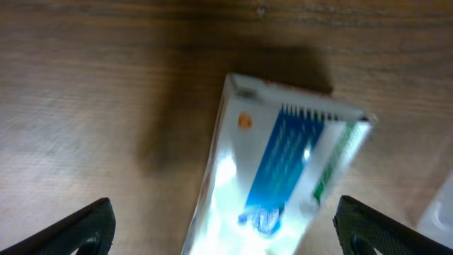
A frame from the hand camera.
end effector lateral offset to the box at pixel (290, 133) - right by 1.9 cm
